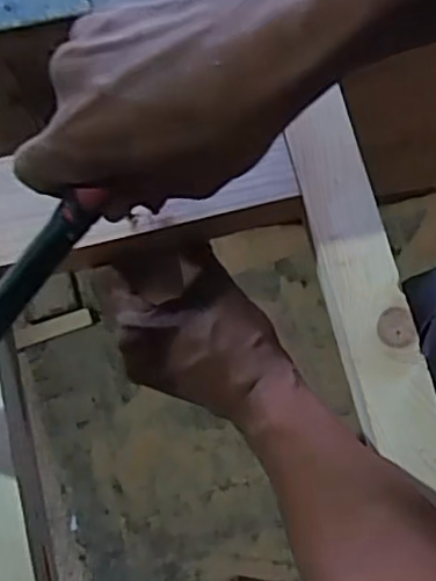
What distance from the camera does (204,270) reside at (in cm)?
41.3

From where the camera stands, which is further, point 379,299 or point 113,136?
point 379,299

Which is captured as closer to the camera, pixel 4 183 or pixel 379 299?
pixel 379 299

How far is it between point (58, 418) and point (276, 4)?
119.6cm

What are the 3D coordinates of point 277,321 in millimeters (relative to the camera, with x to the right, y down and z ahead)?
(126, 69, 1384)

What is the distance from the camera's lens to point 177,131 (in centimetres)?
29.0

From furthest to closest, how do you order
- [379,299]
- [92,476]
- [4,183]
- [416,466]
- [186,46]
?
[92,476]
[4,183]
[379,299]
[416,466]
[186,46]

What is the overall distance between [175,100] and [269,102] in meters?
0.04

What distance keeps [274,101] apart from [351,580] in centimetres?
19.8

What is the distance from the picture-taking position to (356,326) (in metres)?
0.36

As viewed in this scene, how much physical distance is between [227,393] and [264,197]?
0.12 meters

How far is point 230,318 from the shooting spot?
1.290ft

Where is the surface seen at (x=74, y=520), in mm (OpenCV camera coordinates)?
(-271, 444, 1297)

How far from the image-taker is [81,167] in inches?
12.10

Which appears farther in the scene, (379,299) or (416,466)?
(379,299)

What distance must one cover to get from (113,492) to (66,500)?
0.09m

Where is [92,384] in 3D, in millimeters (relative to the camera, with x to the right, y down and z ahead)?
(-248, 197, 1401)

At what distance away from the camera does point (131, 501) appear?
1297 millimetres

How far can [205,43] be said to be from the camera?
28.4 cm

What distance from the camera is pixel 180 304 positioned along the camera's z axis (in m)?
0.40

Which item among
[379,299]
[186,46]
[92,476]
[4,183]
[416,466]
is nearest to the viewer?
[186,46]

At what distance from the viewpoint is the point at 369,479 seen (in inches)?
11.94

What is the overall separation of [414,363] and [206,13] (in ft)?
0.63
